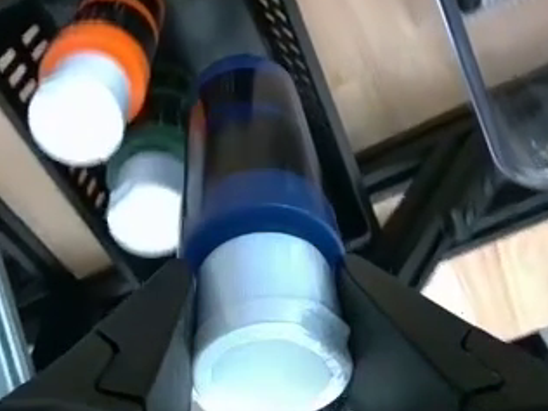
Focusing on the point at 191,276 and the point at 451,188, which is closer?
the point at 191,276

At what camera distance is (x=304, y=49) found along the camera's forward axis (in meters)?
0.21

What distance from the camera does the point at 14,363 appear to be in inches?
9.85

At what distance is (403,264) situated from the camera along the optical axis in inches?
8.94

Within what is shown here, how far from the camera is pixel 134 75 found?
172 millimetres

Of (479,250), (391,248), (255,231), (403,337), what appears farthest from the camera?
(479,250)

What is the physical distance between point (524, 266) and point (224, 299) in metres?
0.29

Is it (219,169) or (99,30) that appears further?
(99,30)

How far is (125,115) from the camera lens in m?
0.16

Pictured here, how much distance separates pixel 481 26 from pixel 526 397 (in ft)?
0.74

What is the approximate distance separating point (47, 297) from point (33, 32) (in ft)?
0.52

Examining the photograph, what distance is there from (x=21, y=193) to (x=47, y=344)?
0.08 metres

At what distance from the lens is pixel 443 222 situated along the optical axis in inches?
9.34

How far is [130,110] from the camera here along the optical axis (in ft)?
0.55

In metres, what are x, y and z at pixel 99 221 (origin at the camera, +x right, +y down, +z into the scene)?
(-0.077, 0.007, 0.244)

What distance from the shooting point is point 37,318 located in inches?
11.97

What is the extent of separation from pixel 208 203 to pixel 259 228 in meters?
0.01

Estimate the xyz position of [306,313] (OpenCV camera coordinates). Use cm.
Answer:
(0.5, 1.7, 9.2)

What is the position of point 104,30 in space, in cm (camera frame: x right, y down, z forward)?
(-5.3, -5.5, 17.2)

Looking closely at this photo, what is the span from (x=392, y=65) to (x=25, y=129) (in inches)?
6.40

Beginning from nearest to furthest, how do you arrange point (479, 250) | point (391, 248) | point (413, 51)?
1. point (391, 248)
2. point (413, 51)
3. point (479, 250)

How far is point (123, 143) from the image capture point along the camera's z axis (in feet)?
0.61

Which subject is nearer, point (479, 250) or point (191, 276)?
point (191, 276)
